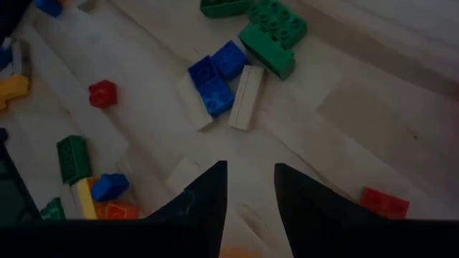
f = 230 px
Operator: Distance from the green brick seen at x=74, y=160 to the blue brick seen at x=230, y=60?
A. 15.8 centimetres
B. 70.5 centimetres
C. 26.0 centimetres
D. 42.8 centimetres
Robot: C
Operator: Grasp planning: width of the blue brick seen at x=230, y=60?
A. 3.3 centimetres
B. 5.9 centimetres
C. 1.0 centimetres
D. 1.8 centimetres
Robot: A
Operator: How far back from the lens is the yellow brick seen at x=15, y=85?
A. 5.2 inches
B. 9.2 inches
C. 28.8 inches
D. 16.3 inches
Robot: D
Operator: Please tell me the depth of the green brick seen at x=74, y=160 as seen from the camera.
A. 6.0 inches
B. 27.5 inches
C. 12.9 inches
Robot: C
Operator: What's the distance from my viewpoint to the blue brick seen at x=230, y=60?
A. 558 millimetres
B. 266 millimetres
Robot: B
